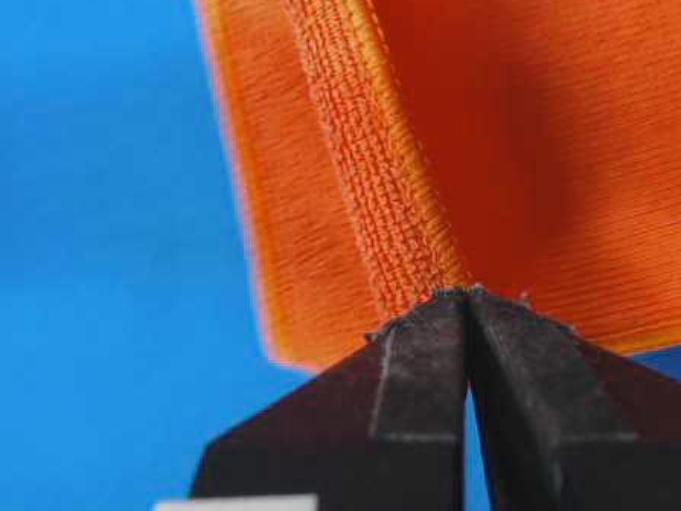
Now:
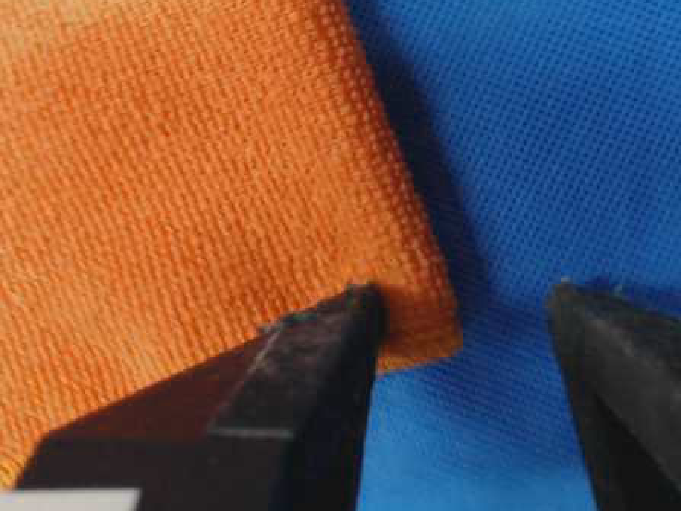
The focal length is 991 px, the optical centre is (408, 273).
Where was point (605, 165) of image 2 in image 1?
out of view
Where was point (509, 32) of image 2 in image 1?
out of view
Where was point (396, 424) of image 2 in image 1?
out of view
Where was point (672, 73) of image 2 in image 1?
out of view
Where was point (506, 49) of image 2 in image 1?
out of view
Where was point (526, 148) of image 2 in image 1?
out of view
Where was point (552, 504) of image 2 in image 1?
out of view
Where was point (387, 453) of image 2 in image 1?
out of view
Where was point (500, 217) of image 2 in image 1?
out of view
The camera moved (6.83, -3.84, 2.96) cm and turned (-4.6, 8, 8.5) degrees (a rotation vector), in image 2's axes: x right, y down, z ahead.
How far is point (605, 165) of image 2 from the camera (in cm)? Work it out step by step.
Match in image 1: out of view, so can't triangulate
Depth by eye ~ 17.3 cm
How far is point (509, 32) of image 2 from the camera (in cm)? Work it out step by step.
Match in image 1: out of view, so can't triangulate
Depth by eye ~ 17.4 cm
